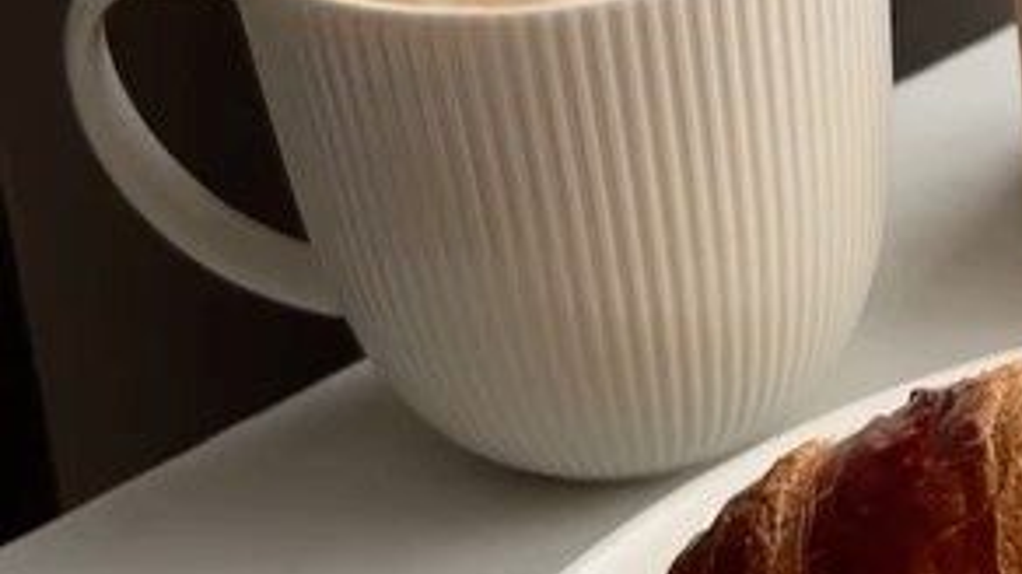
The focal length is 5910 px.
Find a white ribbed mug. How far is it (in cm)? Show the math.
Position in the image: (554, 148)
Edges: (68, 61), (876, 204)
Size in pixels = sqrt((876 - 68)^2 + (204 - 61)^2) = 821 px
Physical size ≈ 11.0 cm
Depth = focal length * physical size / size in pixels = 5910 * 11.0 / 821 = 79.2 cm
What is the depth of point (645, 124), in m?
0.782
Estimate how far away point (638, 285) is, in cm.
79.3
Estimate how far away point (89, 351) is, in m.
0.901
